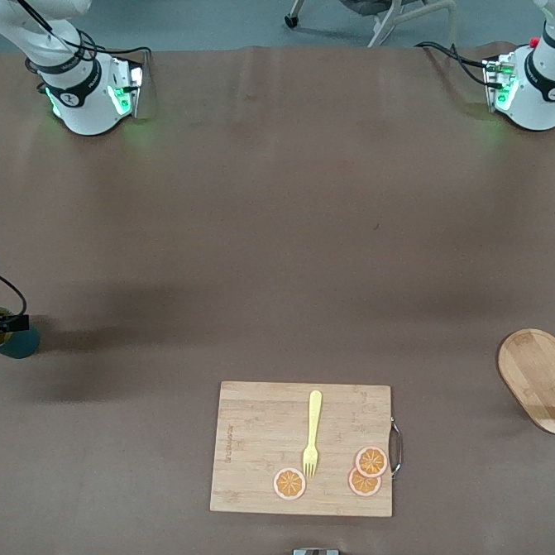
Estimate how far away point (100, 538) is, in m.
0.981
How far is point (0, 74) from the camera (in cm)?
135.4
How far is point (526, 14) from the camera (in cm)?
246.1
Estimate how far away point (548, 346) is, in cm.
108.2
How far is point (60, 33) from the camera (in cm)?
106.7
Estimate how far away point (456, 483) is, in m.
1.003
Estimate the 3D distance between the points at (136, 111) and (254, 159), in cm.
32.0
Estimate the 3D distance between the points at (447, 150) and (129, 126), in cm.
75.1
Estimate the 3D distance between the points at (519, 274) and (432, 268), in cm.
18.2
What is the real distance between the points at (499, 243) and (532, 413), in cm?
36.4
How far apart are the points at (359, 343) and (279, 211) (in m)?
0.348
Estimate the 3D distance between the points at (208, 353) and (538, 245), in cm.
74.0
